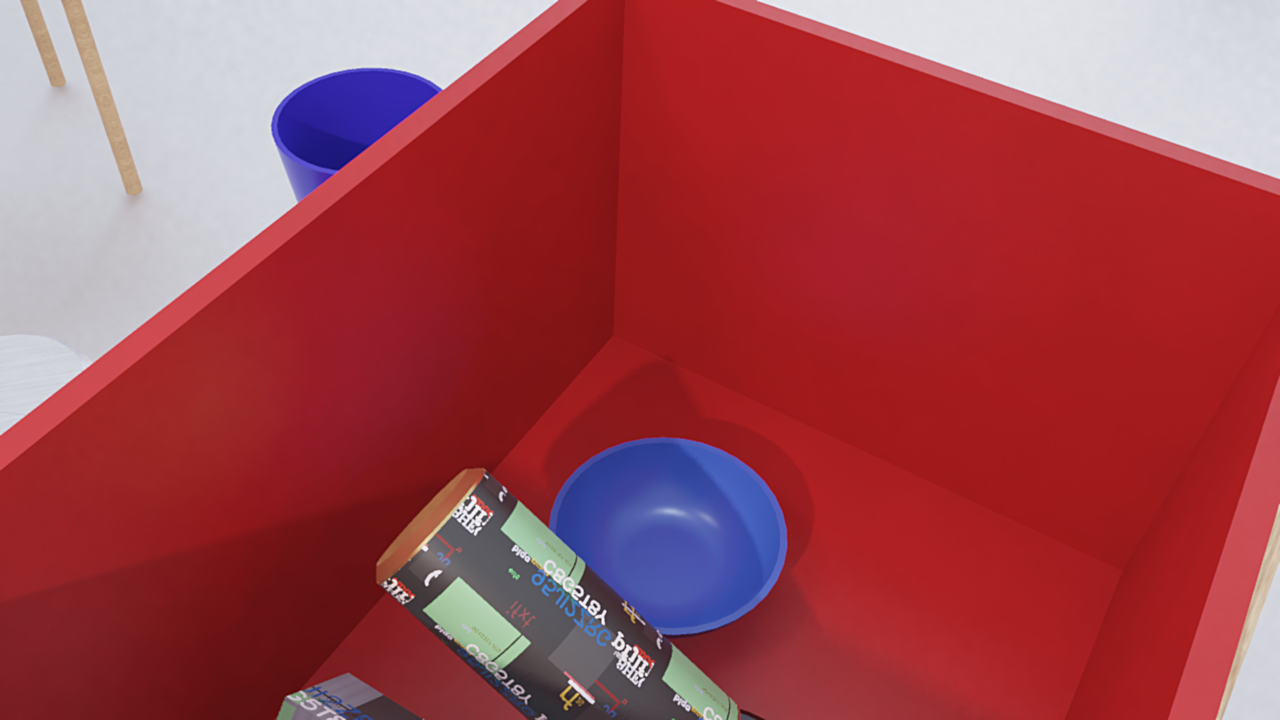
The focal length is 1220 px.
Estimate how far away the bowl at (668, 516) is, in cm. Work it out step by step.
Actual size: about 10.0 cm
Edge pixels: (601, 453), (759, 601)
Apparent size = sqrt((759 - 601)^2 + (601 - 453)^2) = 216 px
Distance = focal length * actual size / apparent size = 1220 * 10.0 / 216 = 56.5 cm
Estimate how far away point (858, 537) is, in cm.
57.9
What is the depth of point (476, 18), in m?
2.501
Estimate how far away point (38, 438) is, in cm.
32.6
